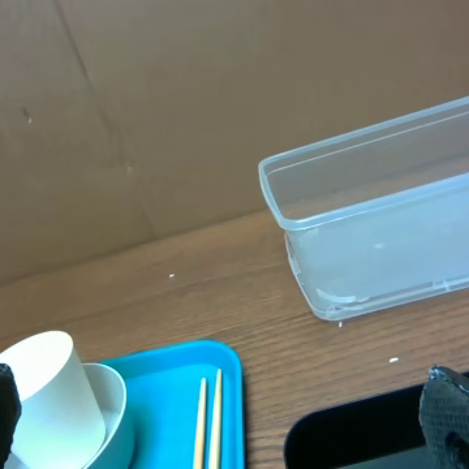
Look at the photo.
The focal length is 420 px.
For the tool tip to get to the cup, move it 105 mm left, 162 mm down and 127 mm forward.
